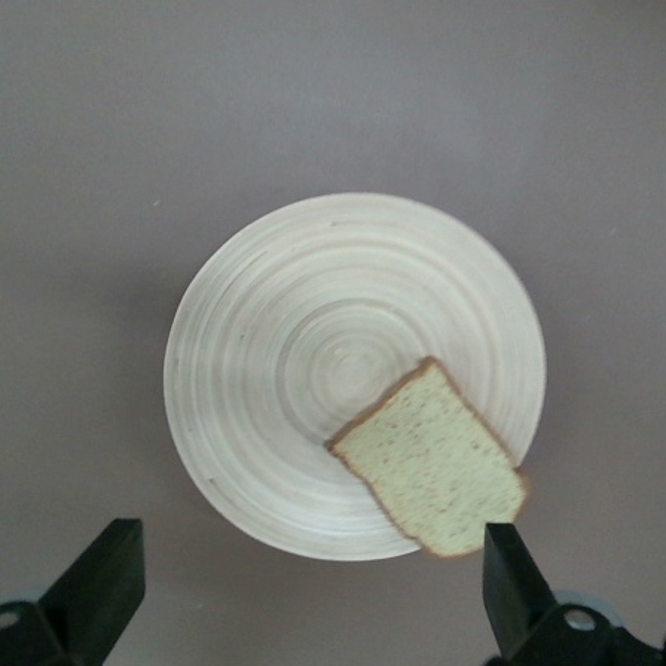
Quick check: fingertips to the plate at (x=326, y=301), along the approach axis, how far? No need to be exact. That'd be 30 cm.
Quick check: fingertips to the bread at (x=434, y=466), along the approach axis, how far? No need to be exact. That'd be 29 cm.
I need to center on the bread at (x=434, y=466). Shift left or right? The answer is right.
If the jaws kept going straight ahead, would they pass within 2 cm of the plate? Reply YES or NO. NO
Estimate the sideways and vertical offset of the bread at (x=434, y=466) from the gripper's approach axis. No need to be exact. Shift 8 cm right and 8 cm down.
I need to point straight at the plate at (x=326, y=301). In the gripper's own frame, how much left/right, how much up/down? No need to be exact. Go 1 cm left and 5 cm up.
